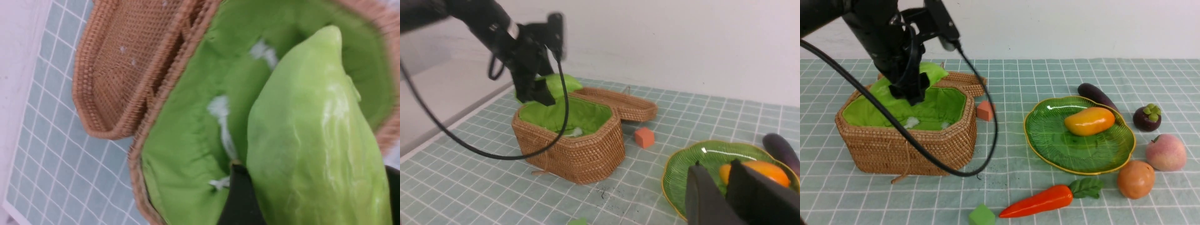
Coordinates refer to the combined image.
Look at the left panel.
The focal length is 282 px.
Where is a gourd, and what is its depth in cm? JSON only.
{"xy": [312, 140], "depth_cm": 8.4}
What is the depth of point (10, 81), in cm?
47.3
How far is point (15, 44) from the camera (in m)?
0.44
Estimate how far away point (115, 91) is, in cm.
39.4
